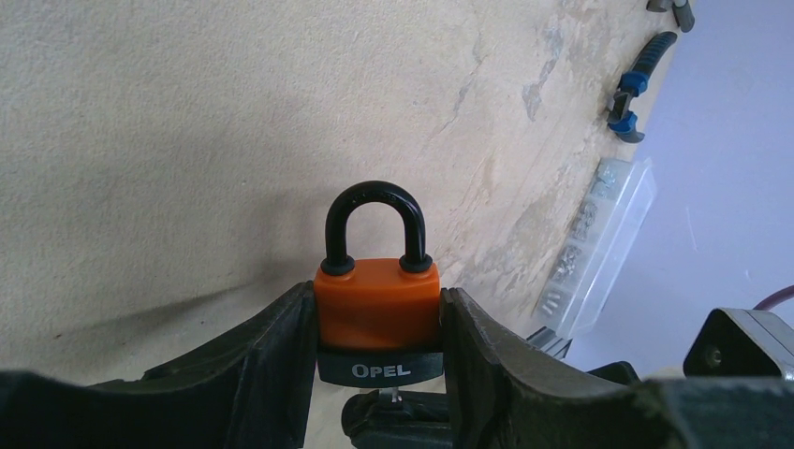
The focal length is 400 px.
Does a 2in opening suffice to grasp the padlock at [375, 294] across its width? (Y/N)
Y
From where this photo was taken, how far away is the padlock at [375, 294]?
0.13m
